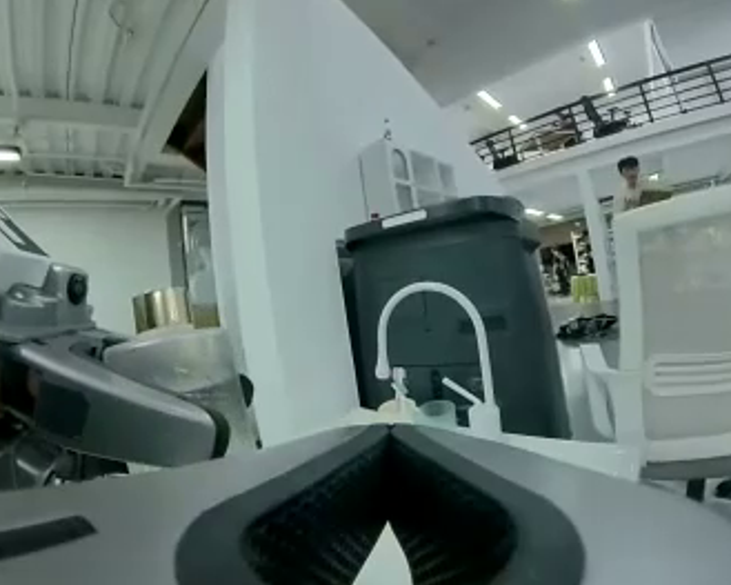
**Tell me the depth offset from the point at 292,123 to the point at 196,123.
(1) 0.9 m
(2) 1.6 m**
(2) 1.6 m

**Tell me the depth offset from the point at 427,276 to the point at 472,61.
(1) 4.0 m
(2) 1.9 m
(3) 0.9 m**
(1) 4.0 m

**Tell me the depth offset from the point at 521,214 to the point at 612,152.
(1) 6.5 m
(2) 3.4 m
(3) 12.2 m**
(2) 3.4 m

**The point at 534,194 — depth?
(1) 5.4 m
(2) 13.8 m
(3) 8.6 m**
(1) 5.4 m

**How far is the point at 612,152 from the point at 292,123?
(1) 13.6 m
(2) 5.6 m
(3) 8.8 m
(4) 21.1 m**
(2) 5.6 m

